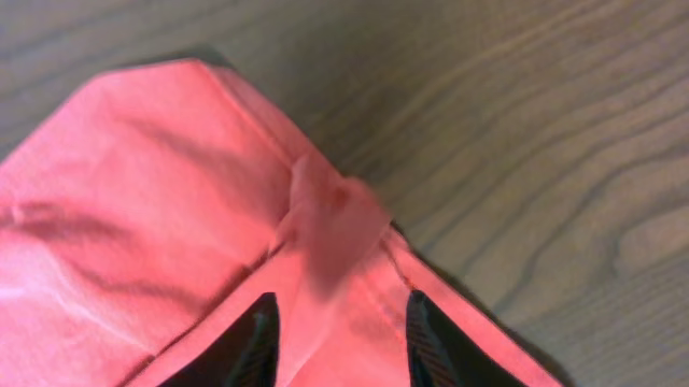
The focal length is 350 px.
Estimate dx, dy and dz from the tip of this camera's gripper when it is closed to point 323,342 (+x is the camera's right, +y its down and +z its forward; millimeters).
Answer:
(-8, 34, 65)

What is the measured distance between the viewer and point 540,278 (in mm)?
162

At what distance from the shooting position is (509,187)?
0.540 ft

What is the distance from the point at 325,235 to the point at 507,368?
0.343 ft

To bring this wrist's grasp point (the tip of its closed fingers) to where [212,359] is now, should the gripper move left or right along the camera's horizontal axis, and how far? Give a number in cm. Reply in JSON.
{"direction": "left", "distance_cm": 2.3}

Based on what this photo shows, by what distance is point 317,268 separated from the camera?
160 millimetres

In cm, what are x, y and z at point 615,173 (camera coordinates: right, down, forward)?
(12.8, -0.9, 16.1)

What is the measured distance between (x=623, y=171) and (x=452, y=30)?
104 mm

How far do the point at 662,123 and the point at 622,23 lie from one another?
5.1cm

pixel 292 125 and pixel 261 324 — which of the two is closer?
pixel 261 324

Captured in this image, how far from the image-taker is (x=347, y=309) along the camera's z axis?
16.0 centimetres

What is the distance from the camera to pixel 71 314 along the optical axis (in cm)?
17.6

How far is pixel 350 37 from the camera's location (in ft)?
0.57

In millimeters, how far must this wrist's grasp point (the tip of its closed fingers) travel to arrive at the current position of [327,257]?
66

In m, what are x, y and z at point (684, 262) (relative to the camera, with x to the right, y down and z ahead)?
(0.156, 0.032, 0.158)

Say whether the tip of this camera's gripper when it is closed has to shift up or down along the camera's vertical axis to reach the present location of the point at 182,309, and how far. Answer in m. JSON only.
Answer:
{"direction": "down", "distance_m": 0.022}

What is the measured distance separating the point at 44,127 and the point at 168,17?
0.09 meters

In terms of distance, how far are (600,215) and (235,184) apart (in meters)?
0.17

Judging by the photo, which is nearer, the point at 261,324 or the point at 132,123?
the point at 261,324

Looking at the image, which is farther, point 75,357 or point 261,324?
point 75,357

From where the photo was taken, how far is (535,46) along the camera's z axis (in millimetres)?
166

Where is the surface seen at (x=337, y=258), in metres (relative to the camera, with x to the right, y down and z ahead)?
(-0.002, 0.030, 0.160)

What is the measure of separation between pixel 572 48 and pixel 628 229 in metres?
0.09

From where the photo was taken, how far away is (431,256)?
6.53 inches

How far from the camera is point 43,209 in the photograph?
0.585 feet
